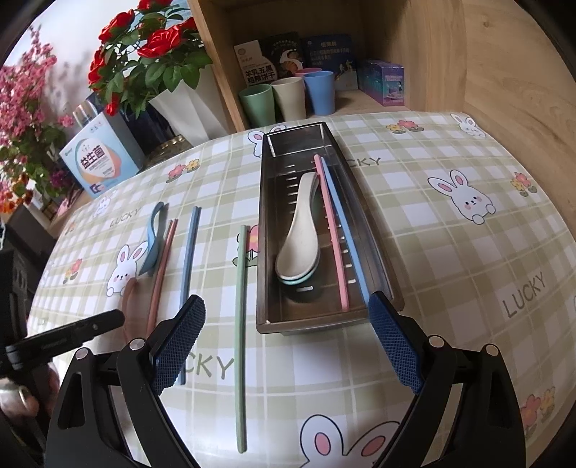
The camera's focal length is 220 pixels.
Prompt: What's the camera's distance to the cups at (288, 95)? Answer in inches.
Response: 16

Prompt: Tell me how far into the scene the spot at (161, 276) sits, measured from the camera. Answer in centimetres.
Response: 23

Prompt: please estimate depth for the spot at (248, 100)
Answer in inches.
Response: 15

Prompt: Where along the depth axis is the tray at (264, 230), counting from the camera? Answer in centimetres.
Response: 19

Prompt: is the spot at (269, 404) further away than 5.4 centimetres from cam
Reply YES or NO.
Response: YES

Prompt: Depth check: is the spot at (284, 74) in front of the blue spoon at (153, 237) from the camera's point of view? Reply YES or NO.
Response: NO

